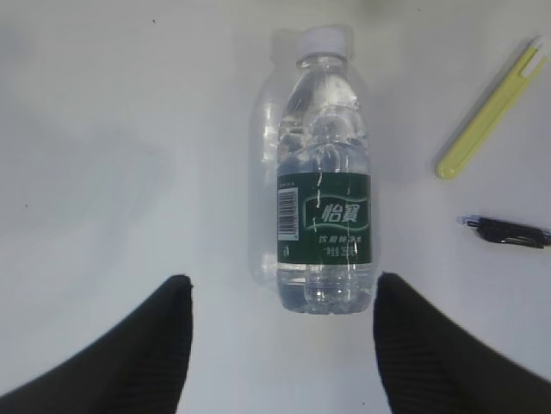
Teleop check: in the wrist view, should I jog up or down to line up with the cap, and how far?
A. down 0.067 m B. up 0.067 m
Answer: B
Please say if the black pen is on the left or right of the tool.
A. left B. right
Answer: B
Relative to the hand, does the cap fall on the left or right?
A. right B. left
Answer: A
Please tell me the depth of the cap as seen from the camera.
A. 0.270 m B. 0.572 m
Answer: A
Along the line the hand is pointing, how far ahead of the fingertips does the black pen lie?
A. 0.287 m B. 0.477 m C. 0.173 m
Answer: C
